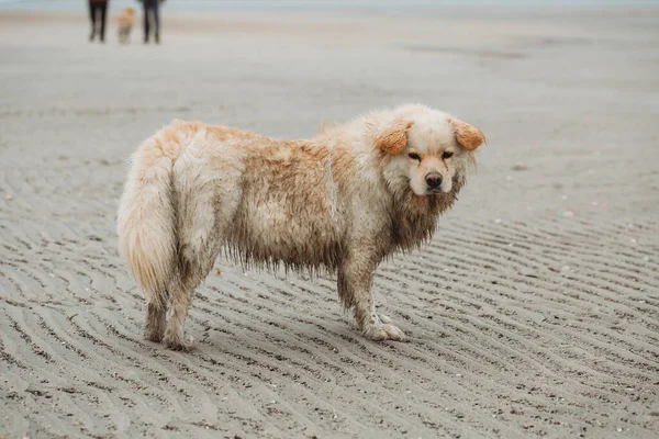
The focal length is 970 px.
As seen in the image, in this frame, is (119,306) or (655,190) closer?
(119,306)

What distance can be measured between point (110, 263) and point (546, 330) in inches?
154

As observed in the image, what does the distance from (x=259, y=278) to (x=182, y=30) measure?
108 ft

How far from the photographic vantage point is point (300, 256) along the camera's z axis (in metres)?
6.82

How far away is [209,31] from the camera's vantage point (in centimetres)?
3909

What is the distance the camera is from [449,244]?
371 inches

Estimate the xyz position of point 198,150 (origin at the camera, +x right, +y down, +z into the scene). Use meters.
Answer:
(-0.88, -0.46, 6.45)

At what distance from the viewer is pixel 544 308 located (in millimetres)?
7523

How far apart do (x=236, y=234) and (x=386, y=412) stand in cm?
178

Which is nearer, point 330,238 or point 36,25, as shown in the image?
point 330,238

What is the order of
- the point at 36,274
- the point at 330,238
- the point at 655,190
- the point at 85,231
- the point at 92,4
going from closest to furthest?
the point at 330,238
the point at 36,274
the point at 85,231
the point at 655,190
the point at 92,4

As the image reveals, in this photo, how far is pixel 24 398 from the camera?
5.55m

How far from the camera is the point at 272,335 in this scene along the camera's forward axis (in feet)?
22.8

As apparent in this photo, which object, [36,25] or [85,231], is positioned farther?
[36,25]

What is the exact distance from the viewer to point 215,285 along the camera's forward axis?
8.11 meters

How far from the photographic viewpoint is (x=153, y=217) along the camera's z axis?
20.6 ft

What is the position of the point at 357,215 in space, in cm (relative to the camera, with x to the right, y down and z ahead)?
(20, -3, 682)

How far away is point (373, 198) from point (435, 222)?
20.4 inches

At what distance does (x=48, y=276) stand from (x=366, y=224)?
9.89ft

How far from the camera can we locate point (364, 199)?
6809 millimetres

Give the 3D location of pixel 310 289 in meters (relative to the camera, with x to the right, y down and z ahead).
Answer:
(-0.16, 0.58, 8.08)

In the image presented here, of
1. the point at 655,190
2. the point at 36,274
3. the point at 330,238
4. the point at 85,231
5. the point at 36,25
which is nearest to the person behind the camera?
the point at 330,238

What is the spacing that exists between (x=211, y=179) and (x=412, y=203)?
55.4 inches
